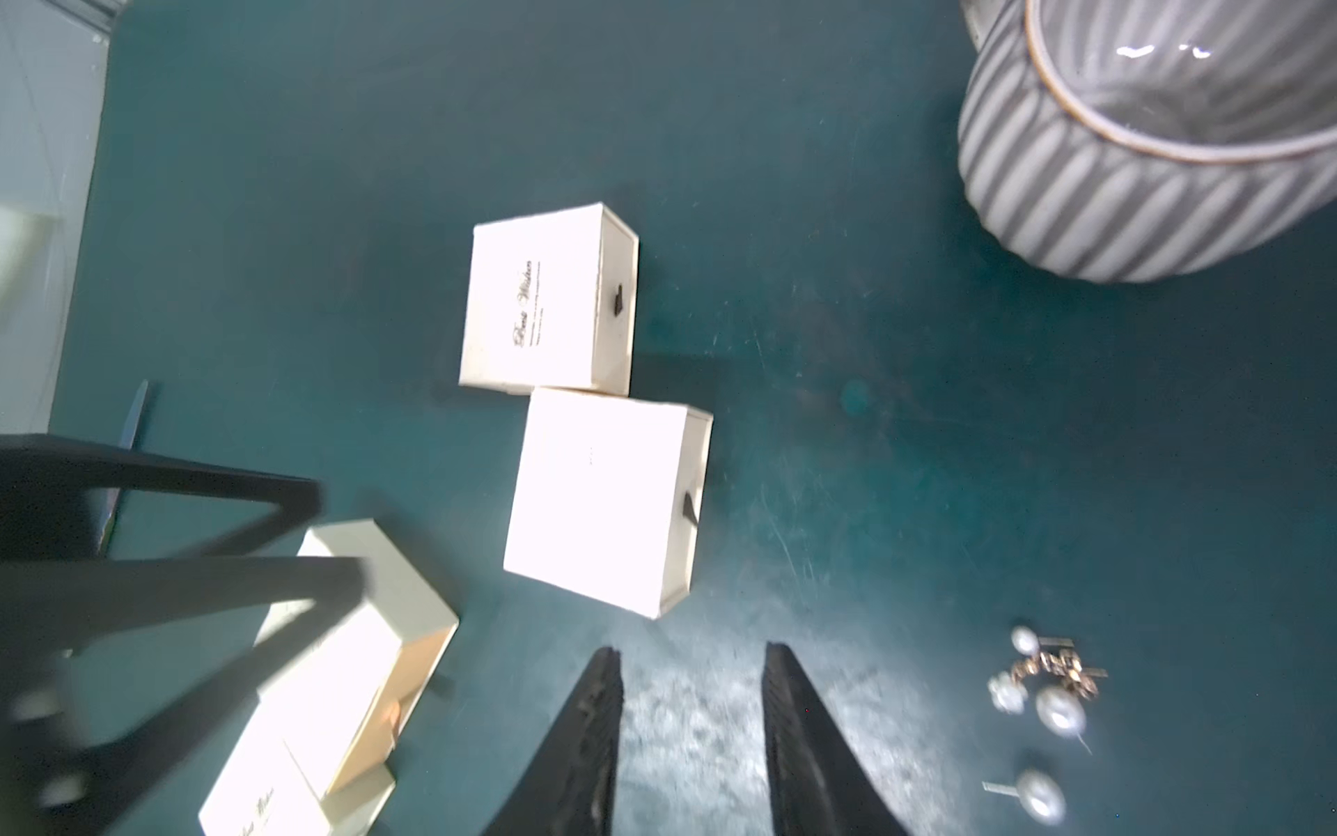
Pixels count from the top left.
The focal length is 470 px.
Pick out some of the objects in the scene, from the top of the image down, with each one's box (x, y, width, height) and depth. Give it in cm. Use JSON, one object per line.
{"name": "white jewelry box", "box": [459, 203, 180, 193], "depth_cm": 22.3}
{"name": "white jewelry box", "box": [503, 388, 210, 230], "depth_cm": 20.1}
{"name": "white jewelry box", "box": [257, 520, 202, 278], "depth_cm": 23.8}
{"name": "white jewelry box", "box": [198, 704, 197, 132], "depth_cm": 25.6}
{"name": "pearl earring", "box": [983, 770, 83, 56], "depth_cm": 16.5}

